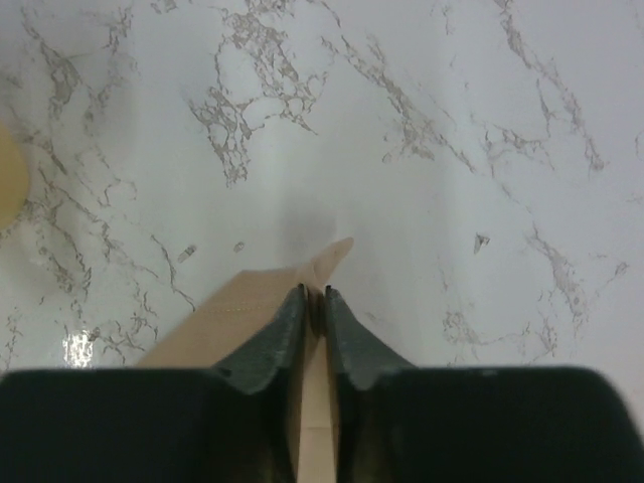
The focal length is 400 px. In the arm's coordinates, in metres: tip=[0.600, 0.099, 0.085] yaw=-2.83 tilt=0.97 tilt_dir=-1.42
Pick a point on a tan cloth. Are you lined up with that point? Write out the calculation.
Tan cloth: pixel (243, 307)
Going straight down, the gripper lands at: (288, 291)
Offset right in the image ≈ -0.025 m
Offset up in the image ≈ -0.008 m
Image right, in the arm's axes = (cos(yaw), sin(yaw)) = (cos(-2.83), sin(-2.83)) = (-0.952, -0.307)
Image up, in the arm's axes = (-sin(yaw), cos(yaw)) = (0.307, -0.952)
Move = offset right × image right + offset up × image up = -0.025 × (-0.952, -0.307) + (-0.008) × (0.307, -0.952) = (0.021, 0.015) m
Target = tip + move = (0.600, 0.099) + (0.021, 0.015) = (0.621, 0.114) m
Length of the move = √(0.021² + 0.015²) = 0.026 m
Lined up (within 0.02 m)? 0.026 ≥ 0.02, so no
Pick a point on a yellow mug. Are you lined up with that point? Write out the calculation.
Yellow mug: pixel (14, 173)
Going straight down, the gripper lands at: (288, 291)
Offset right in the image ≈ -0.120 m
Offset up in the image ≈ 0.050 m
Image right, in the arm's axes = (cos(yaw), sin(yaw)) = (cos(-2.83), sin(-2.83)) = (-0.952, -0.307)
Image up, in the arm's axes = (-sin(yaw), cos(yaw)) = (0.307, -0.952)
Move = offset right × image right + offset up × image up = -0.120 × (-0.952, -0.307) + 0.050 × (0.307, -0.952) = (0.130, -0.011) m
Target = tip + move = (0.600, 0.099) + (0.130, -0.011) = (0.730, 0.088) m
Length of the move = √(0.130² + (-0.011)²) = 0.130 m
Lined up (within 0.02 m)? 0.130 ≥ 0.02, so no
